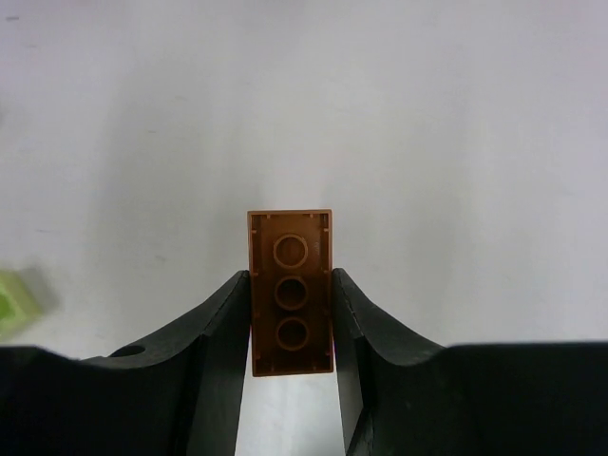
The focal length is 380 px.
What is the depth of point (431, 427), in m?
0.042
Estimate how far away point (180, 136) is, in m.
0.251
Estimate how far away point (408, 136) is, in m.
0.285
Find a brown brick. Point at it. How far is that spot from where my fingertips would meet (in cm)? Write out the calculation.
Where the fingertips would meet: at (292, 279), depth ≈ 14.9 cm
Brown brick: at (292, 314), depth ≈ 14.1 cm
Forward = object depth - fingertip depth = 14.1 - 14.9 = -0.8 cm
Right of the fingertips ≈ 0.0 cm
Down from the fingertips ≈ 1.2 cm
Total distance = √(forward² + right² + down²) = √((-0.8)² + 0.0² + 1.2²) = 1.4 cm
